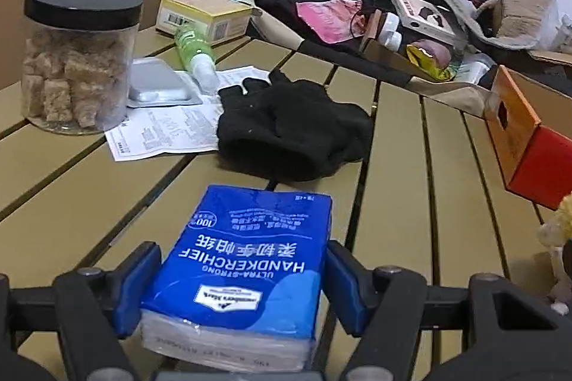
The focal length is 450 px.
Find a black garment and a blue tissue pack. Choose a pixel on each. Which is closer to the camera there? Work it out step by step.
Black garment: pixel (279, 131), depth ≈ 30.4 cm
Blue tissue pack: pixel (230, 299), depth ≈ 11.8 cm
Comparison: 11.8 < 30.4
Closer: blue tissue pack
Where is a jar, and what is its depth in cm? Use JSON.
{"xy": [74, 79], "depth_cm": 28.8}
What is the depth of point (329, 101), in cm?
35.7
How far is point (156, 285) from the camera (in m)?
0.12
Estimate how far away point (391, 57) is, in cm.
63.8
